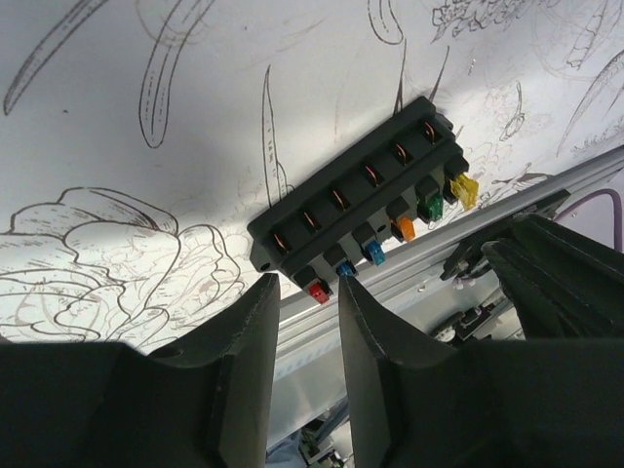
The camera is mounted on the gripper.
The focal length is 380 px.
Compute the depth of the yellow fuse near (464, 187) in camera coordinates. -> The yellow fuse near (464, 187) has a depth from the camera of 0.163 metres.
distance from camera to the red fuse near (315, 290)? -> From the viewpoint of this photo, the red fuse near (315, 290) is 0.164 metres away.
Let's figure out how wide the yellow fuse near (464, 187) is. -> The span of the yellow fuse near (464, 187) from edge to edge is 0.011 metres.
